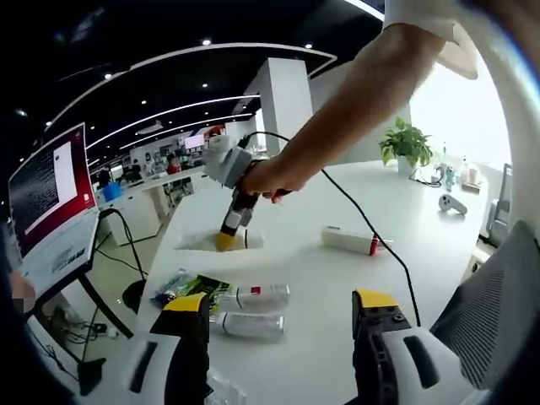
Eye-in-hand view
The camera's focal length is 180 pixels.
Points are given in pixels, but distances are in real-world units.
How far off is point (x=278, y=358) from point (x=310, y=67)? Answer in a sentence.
I'd say 433.8 cm.

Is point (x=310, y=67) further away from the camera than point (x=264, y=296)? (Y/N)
Y

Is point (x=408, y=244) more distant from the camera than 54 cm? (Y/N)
N

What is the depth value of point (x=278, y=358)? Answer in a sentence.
It's about 16.8 cm away.

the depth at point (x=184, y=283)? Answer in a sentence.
Its depth is about 30.3 cm.

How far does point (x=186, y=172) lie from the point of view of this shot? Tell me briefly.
Around 250.6 cm.

